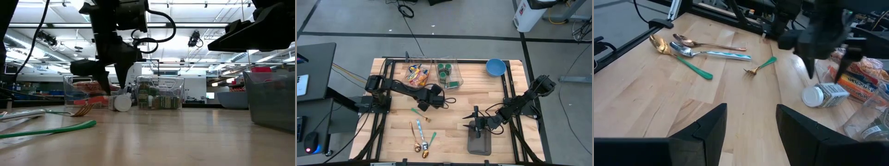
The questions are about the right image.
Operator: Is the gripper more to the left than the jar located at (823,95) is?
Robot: Yes
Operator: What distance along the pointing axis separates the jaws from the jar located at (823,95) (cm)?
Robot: 16.6 cm
